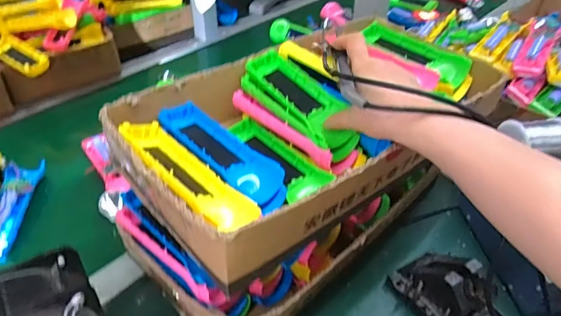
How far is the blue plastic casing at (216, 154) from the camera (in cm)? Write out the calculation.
Opposite edges: (162, 109), (278, 191)
Actual size ≈ 14.3 cm
Size in the image = sqrt((278 - 162)^2 + (191 - 109)^2) = 142 px
Focal length ≈ 430 px
Depth = focal length * actual size / size in the image = 430 * 14.3 / 142 = 43.3 cm
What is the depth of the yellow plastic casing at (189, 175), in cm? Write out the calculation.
Opposite edges: (122, 122), (246, 225)
Actual size ≈ 14.0 cm
Size in the image = sqrt((246 - 122)^2 + (225 - 122)^2) = 161 px
Depth = focal length * actual size / size in the image = 430 * 14.0 / 161 = 37.4 cm
